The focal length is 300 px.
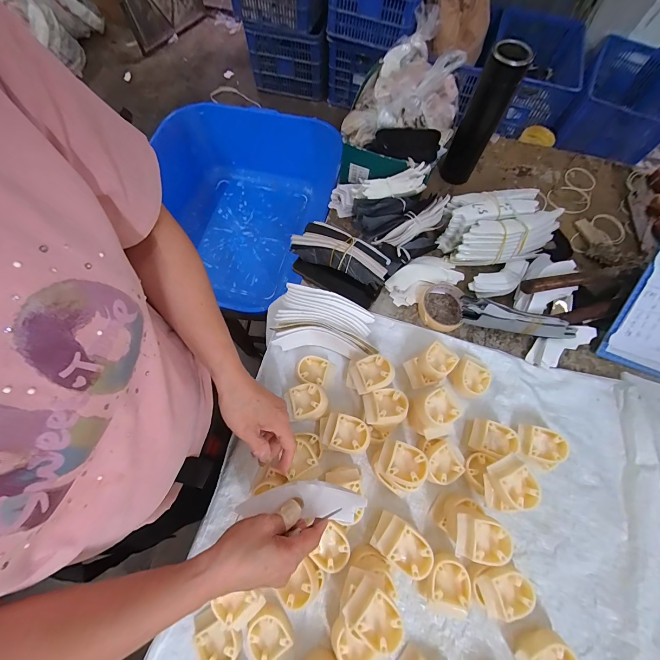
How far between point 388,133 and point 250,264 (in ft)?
1.625

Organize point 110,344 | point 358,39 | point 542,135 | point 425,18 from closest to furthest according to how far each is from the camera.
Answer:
point 110,344, point 425,18, point 542,135, point 358,39

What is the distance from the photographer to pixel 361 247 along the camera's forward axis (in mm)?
543

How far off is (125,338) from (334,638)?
16.21 inches

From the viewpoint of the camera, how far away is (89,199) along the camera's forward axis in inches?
7.18

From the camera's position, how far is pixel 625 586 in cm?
39.8

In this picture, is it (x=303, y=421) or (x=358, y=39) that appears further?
(x=358, y=39)

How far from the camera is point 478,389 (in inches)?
18.29

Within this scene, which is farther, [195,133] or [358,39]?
[358,39]

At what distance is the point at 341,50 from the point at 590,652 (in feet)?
6.887

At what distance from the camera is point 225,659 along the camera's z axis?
364 millimetres

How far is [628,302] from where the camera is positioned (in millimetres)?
503

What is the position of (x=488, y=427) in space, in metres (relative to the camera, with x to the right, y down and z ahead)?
(0.235, 0.144, 0.452)

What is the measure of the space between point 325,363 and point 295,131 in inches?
28.17

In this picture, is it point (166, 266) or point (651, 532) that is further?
point (651, 532)

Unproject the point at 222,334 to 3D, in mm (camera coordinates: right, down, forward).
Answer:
(-117, 4, 331)

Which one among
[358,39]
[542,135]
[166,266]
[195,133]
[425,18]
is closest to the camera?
[166,266]

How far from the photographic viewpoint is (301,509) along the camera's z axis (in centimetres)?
33.9

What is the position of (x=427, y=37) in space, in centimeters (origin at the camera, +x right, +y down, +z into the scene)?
(19.7, -59.5, 61.8)

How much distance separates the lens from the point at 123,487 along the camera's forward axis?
0.232 m

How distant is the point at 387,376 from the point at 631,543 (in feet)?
1.307

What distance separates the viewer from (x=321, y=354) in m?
0.511

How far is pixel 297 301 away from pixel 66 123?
36.2 centimetres
